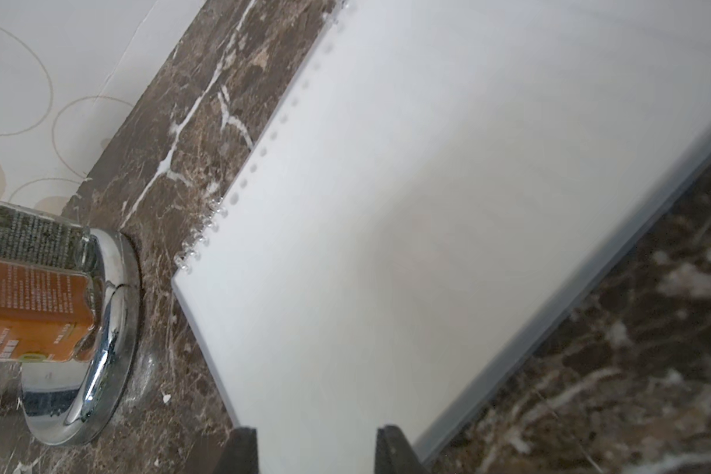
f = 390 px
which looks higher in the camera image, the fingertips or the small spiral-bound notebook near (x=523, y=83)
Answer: the small spiral-bound notebook near (x=523, y=83)
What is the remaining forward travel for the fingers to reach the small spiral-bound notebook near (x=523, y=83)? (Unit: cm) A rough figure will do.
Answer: 8 centimeters
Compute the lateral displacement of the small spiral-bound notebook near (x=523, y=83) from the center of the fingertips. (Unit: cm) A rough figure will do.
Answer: right by 7 centimeters
